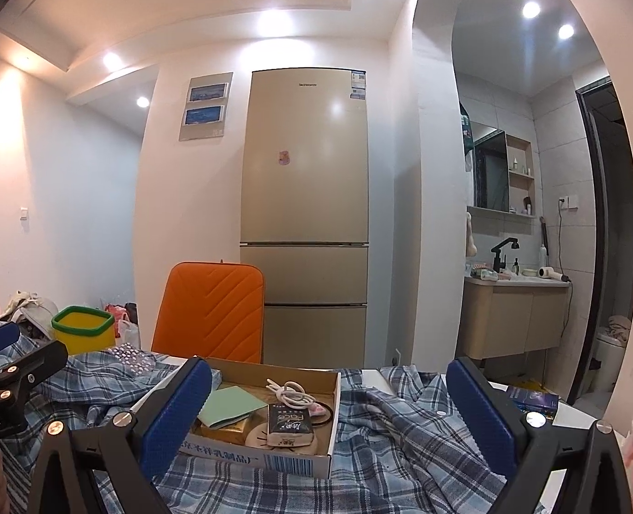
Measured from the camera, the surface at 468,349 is 1.26 m away.
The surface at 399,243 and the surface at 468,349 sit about 0.69 m from each other.
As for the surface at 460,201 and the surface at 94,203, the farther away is the surface at 94,203.
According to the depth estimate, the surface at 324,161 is 1.10 m from the camera.
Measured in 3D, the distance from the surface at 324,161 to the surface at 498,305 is 1.07 m.
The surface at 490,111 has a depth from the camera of 1.57 m.
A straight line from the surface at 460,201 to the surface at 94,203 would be 3.43 m long.
